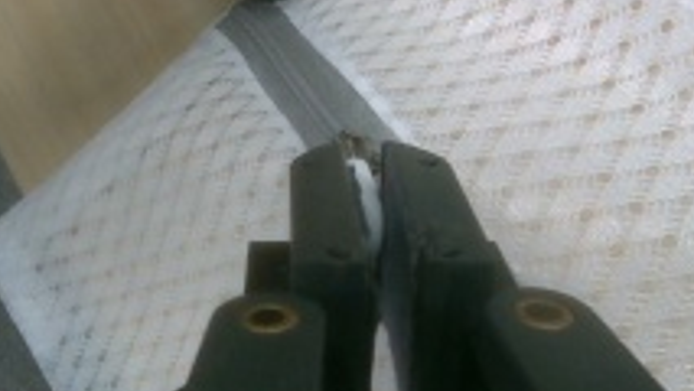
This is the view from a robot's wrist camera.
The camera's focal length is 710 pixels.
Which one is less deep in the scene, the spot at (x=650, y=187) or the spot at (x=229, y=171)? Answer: The spot at (x=650, y=187).
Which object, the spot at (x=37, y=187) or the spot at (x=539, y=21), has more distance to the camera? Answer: The spot at (x=37, y=187).
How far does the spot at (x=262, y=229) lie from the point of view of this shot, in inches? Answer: 6.1 inches.
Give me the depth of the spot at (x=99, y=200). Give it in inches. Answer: 6.6 inches.
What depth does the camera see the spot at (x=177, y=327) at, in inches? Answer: 6.1 inches.
